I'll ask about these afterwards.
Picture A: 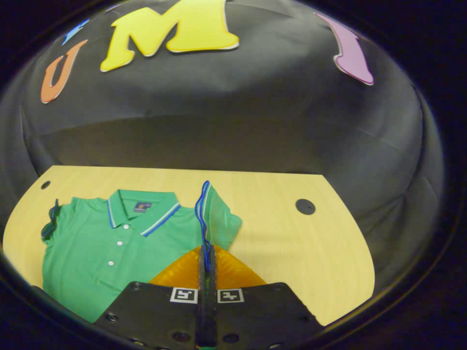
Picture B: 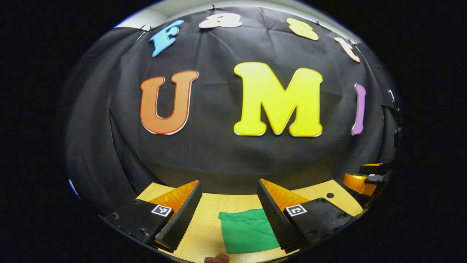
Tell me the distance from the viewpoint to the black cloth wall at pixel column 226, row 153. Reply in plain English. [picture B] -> Roughly 43.6 cm from the viewpoint.
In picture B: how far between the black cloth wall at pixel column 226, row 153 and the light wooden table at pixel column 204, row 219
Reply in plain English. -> ~33.7 cm
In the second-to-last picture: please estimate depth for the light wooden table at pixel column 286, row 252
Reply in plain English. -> The light wooden table at pixel column 286, row 252 sits about 23.2 cm away.
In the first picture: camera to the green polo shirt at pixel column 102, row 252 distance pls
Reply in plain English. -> Close to 16.1 cm.
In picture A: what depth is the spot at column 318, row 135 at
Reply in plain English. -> Its depth is about 36.5 cm.
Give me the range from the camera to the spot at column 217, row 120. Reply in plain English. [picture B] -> Looks like 42.2 cm.
